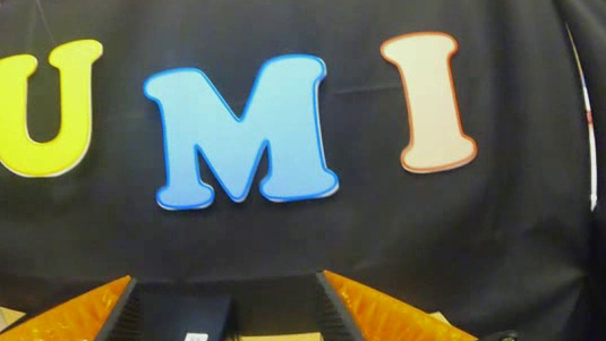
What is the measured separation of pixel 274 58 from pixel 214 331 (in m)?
0.538

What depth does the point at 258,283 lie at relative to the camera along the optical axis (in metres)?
0.676

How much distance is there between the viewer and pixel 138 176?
641mm

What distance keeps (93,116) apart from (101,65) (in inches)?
4.79

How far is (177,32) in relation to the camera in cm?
63.0

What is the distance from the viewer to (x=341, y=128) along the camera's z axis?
26.34 inches

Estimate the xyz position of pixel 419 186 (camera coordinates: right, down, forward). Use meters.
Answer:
(0.230, 0.039, 0.689)

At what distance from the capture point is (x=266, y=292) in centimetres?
67.9

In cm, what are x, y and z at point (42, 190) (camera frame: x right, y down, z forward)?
(-53.6, 6.5, 61.9)

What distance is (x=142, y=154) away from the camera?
2.097 feet

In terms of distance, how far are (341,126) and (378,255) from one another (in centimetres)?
29.2

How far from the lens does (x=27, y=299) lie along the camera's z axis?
24.58 inches

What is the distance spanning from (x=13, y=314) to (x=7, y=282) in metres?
0.100

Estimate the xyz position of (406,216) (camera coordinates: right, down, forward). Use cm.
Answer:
(20.4, 10.5, 68.9)

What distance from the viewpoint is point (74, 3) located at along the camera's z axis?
59.9 cm

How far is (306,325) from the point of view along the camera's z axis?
27.36 inches

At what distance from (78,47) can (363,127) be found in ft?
1.999

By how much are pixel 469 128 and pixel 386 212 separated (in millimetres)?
257
